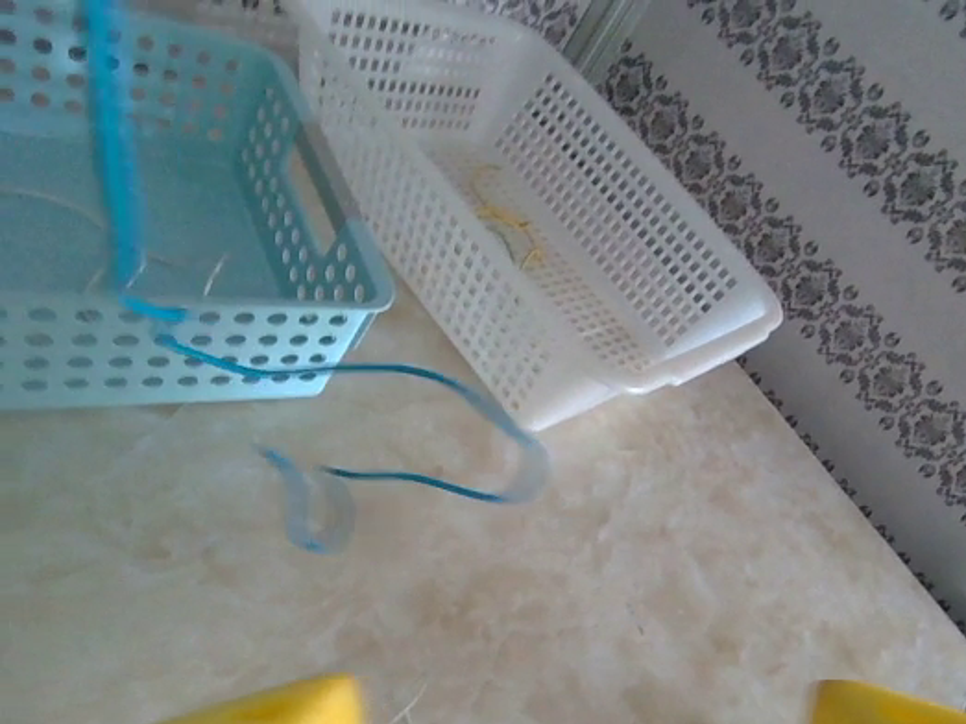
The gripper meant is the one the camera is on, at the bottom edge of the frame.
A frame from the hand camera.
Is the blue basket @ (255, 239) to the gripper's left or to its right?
left
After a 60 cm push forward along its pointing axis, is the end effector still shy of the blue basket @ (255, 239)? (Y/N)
N
